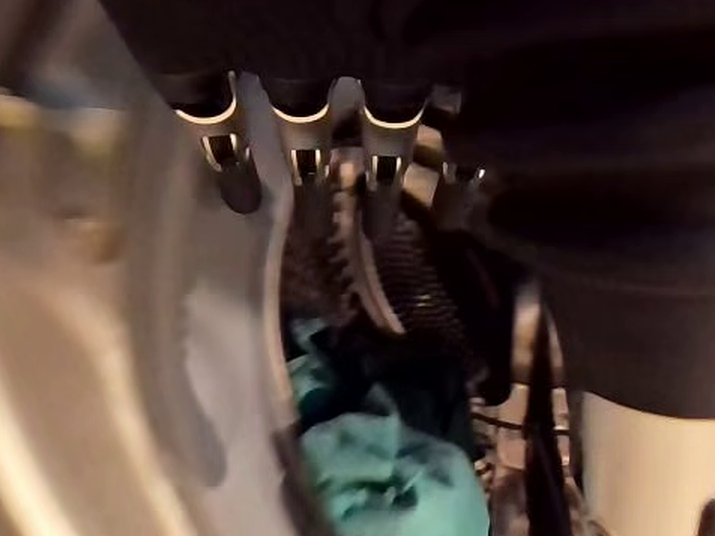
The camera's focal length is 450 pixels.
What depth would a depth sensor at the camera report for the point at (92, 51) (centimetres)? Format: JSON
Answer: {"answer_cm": 14.1}
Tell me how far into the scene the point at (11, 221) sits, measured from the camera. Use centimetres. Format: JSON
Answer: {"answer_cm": 17.6}
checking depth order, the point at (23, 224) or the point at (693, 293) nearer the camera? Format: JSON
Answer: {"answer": "point at (693, 293)"}
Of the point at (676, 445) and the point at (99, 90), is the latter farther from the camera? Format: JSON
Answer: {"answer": true}
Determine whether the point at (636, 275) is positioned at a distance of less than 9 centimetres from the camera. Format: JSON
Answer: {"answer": true}
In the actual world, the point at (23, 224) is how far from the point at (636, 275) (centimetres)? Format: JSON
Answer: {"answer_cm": 20.2}
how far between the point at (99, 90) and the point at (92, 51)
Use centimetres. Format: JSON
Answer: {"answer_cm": 1.2}
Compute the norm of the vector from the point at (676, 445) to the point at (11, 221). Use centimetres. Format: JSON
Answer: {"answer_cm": 20.8}
